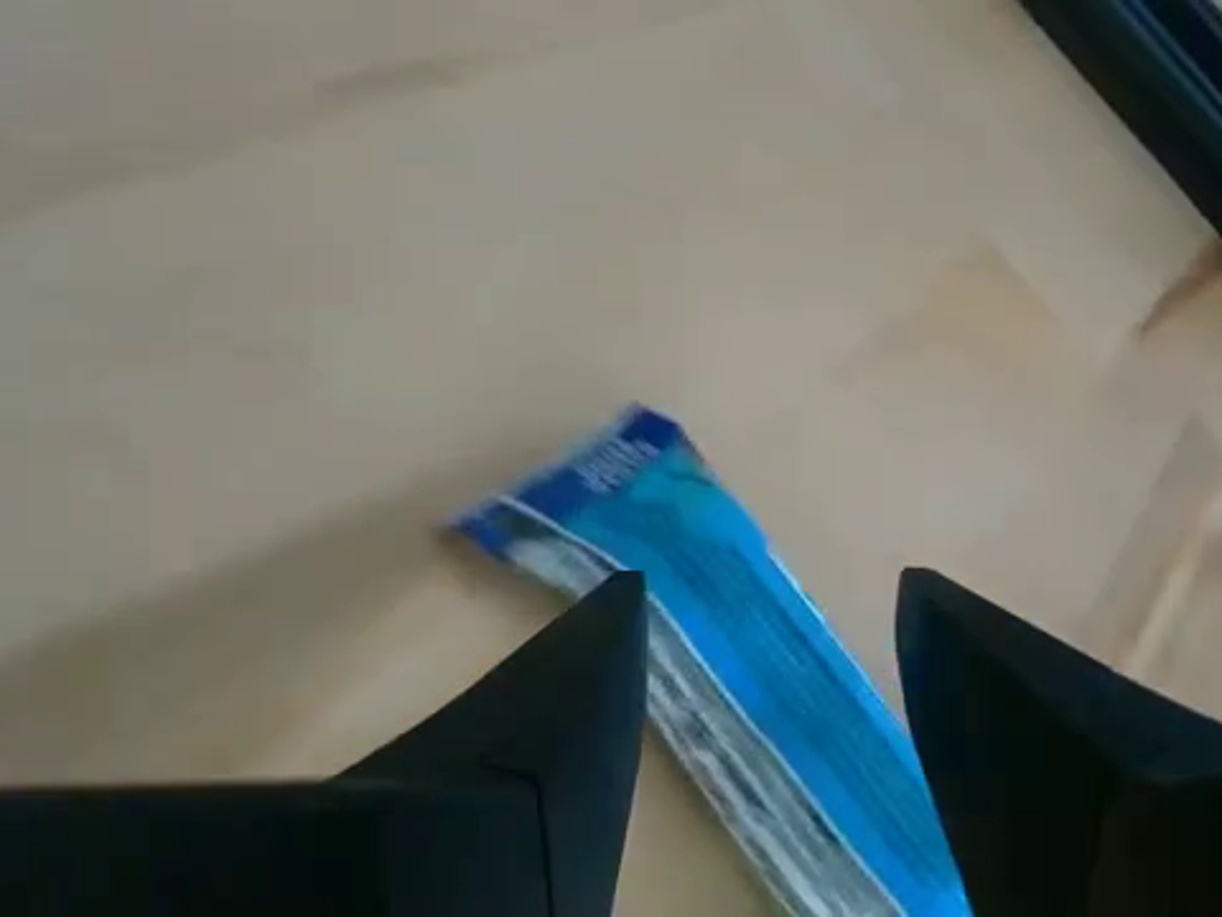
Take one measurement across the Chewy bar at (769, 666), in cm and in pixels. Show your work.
True size ≈ 3.2 cm
Edges: (673, 750), (824, 620)
Apparent size = √((824 − 673)² + (750 − 620)²) = 199 px
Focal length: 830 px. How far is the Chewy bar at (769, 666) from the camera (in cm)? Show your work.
Distance from the camera = focal length × true size / apparent size = 830 × 3.2 / 199 = 13.3 cm
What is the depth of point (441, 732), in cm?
6.6
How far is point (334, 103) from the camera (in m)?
0.14
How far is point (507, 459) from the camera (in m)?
0.13
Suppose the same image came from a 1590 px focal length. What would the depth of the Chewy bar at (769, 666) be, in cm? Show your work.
Distance from the camera = focal length × true size / apparent size = 1590 × 3.2 / 199 = 25.6 cm
